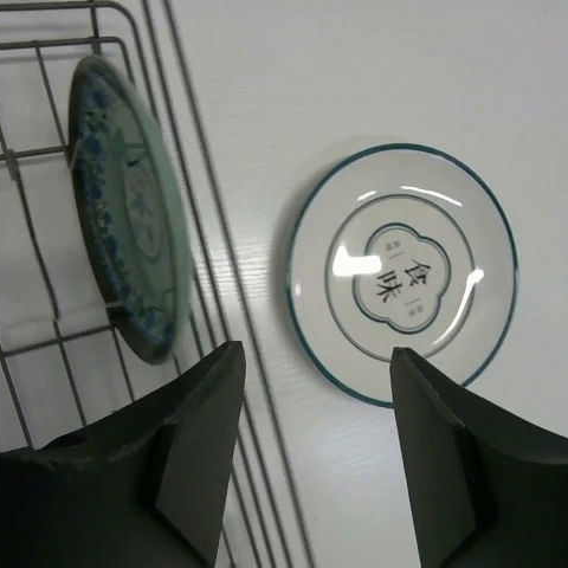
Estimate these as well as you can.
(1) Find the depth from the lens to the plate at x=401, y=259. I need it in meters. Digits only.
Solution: 0.368
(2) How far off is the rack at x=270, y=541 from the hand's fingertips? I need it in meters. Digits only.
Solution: 0.250
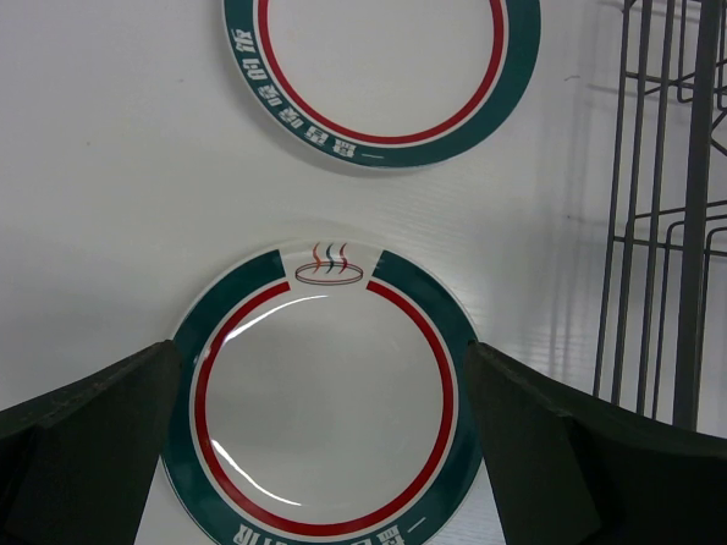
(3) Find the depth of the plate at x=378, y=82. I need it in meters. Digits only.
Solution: 0.303
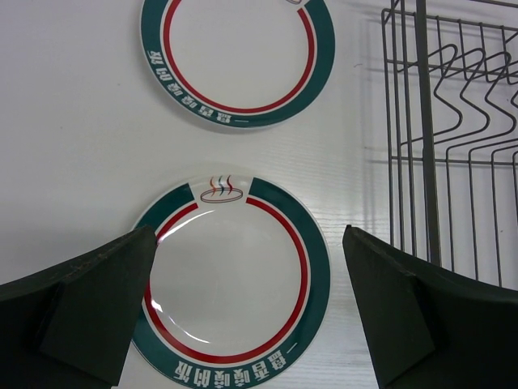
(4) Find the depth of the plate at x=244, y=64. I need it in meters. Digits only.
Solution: 0.332
